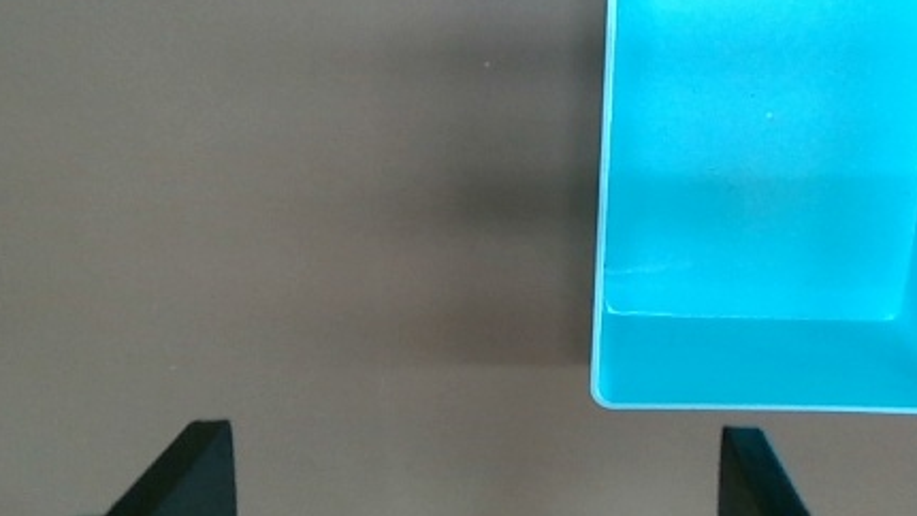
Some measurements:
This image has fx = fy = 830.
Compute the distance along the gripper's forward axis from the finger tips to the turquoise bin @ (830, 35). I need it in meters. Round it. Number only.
0.39

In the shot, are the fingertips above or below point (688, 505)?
above

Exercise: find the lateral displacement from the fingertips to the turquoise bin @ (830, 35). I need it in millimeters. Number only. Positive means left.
-204

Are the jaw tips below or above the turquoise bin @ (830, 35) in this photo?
below

